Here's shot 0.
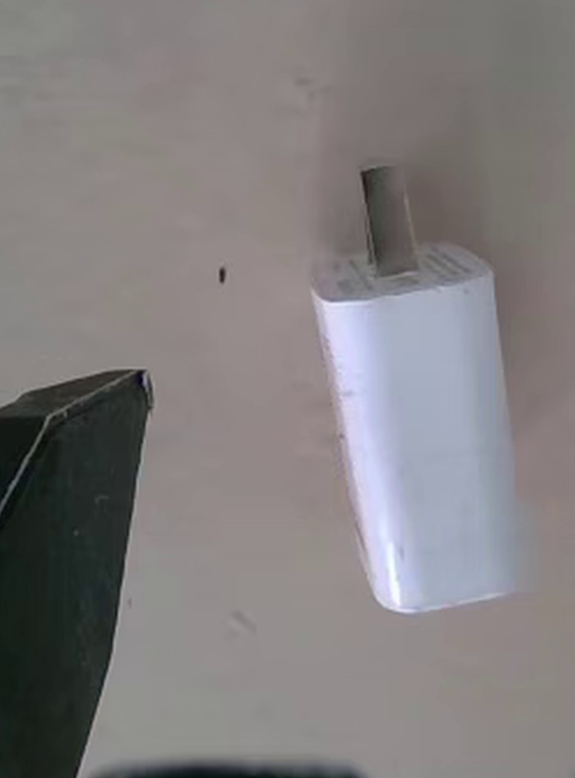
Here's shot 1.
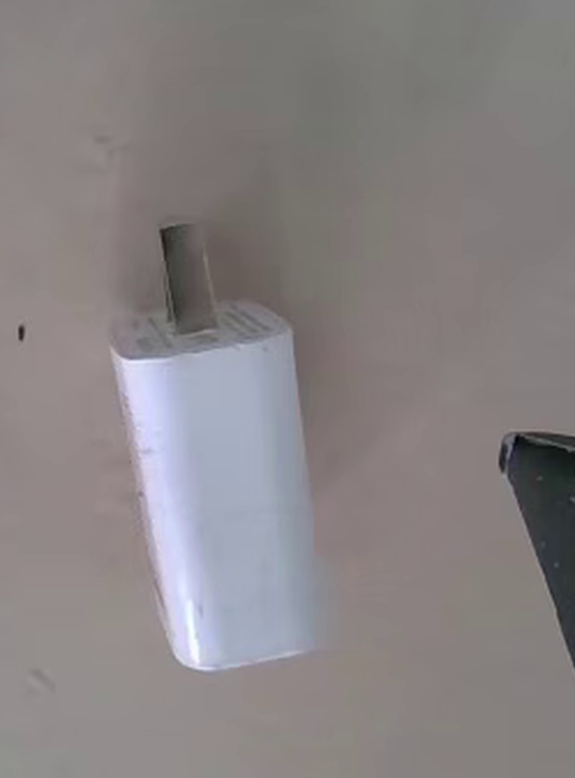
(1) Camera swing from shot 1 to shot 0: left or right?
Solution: left
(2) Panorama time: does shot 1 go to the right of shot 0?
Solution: yes
